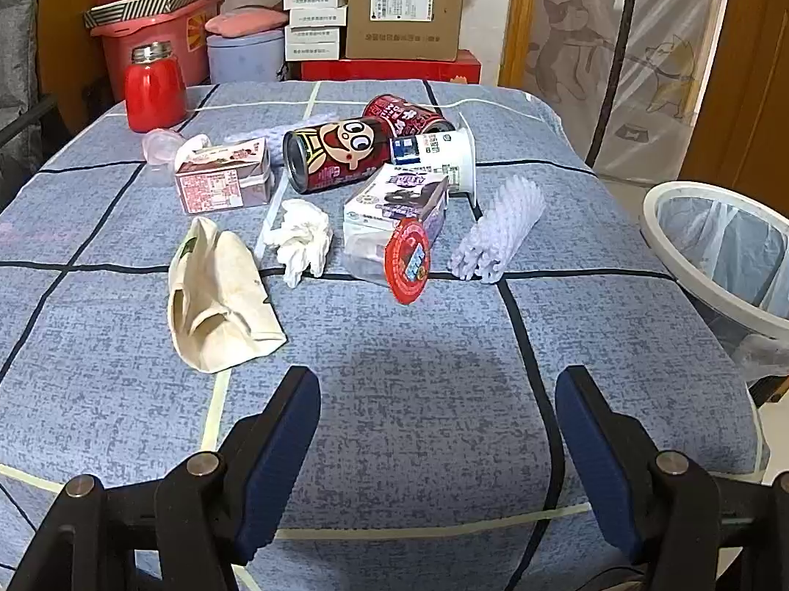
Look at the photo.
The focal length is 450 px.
Operator: How wide must the gripper open to fit around the white foam sleeve? Round it. Spell it out.
Robot: Three centimetres.
Operator: How far from the red flask at (x=155, y=95) is the purple carton at (x=396, y=197)? Round it. Spell it out.
Robot: Thirty-seven centimetres.
Operator: For the purple carton at (x=396, y=197) and the red flask, which is farther from the camera?
Robot: The red flask.
